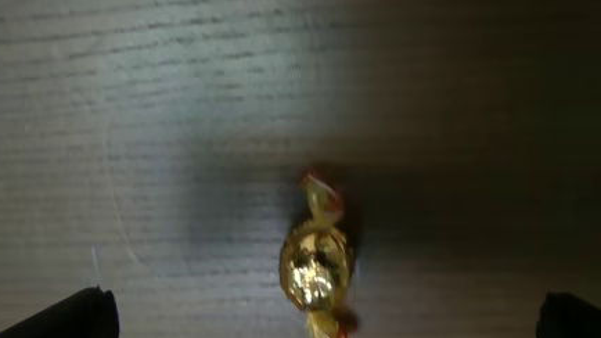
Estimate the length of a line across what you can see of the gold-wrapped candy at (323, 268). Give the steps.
Physical size ≈ 2.0 cm
Endpoints: (280, 268), (352, 268)
Size in pixels = 352 - 280 = 72 px
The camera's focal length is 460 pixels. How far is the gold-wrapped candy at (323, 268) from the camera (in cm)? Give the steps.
Depth = focal length · physical size / size in pixels = 460 · 2.0 / 72 = 12.8 cm
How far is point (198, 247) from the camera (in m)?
0.14
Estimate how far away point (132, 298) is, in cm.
14.0
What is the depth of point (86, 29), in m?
0.12
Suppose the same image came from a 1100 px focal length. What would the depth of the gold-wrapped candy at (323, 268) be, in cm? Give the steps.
Depth = focal length · physical size / size in pixels = 1100 · 2.0 / 72 = 30.6 cm
